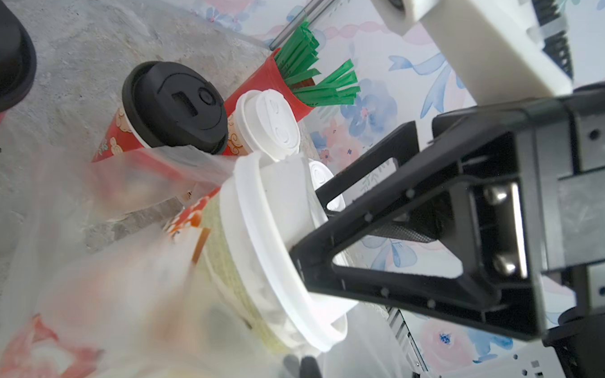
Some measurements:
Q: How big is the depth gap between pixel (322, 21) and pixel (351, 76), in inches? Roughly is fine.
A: 11
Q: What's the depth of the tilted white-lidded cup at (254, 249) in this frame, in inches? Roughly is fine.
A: 4
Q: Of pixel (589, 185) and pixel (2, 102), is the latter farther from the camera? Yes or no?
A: Yes.
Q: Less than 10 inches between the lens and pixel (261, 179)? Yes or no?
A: Yes.
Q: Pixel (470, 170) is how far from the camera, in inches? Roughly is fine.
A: 3
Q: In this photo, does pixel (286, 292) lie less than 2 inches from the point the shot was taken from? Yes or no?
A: No.
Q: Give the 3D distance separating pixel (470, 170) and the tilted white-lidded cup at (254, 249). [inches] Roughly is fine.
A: 3
